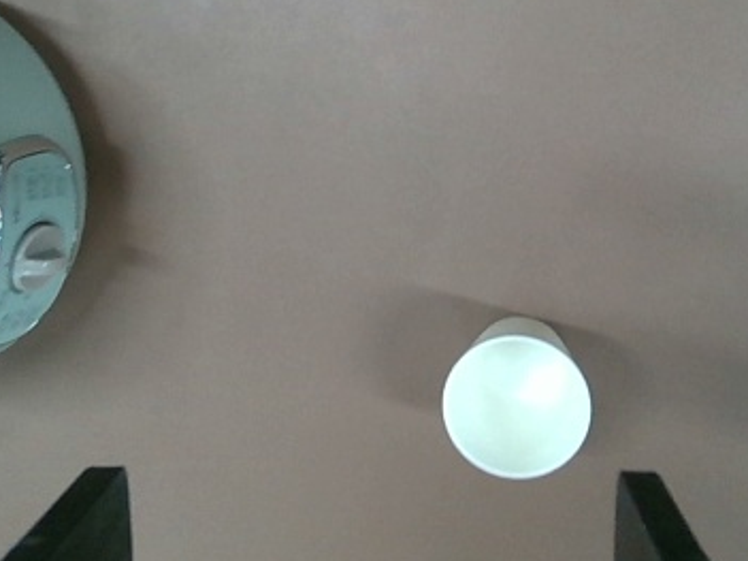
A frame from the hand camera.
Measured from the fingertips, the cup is 289mm away.
